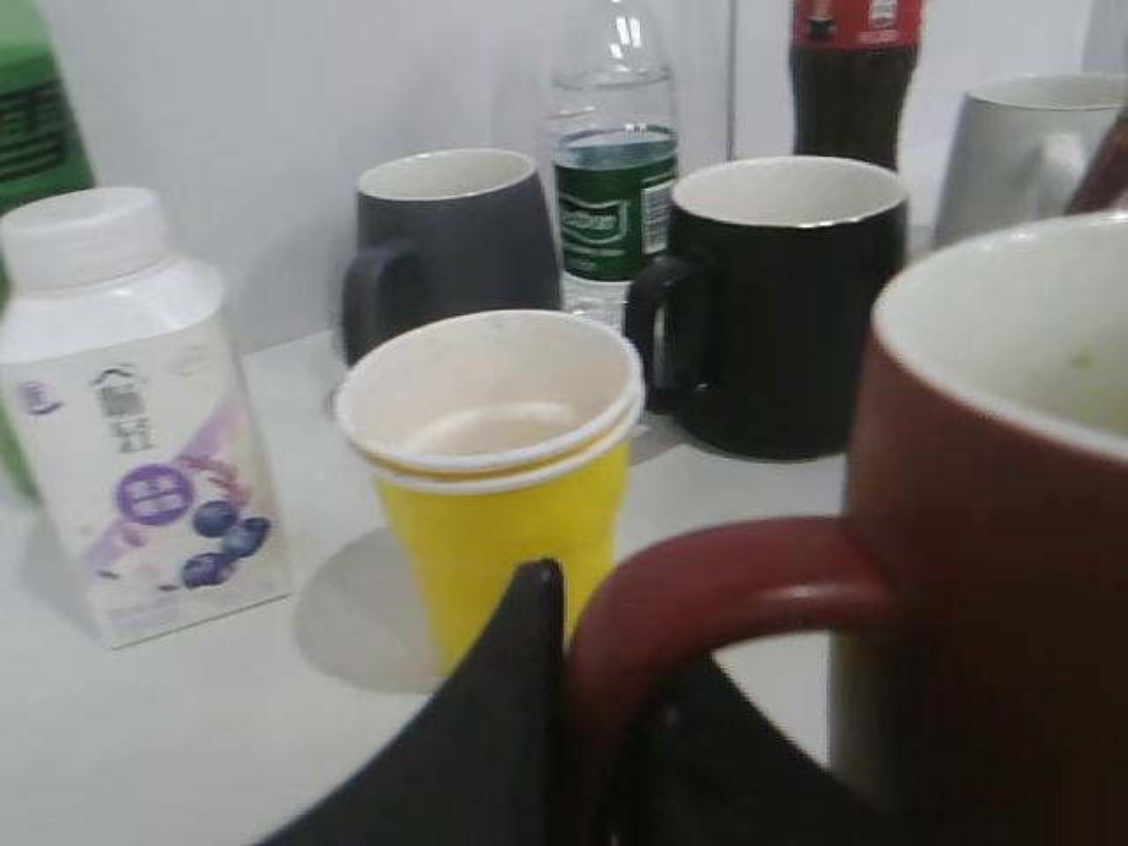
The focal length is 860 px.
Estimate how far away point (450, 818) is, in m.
0.063
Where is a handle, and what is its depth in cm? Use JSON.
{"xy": [672, 295], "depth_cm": 29.9}
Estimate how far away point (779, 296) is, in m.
0.278
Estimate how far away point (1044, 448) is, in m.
0.062
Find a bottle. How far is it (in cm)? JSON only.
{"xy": [124, 392], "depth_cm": 22.4}
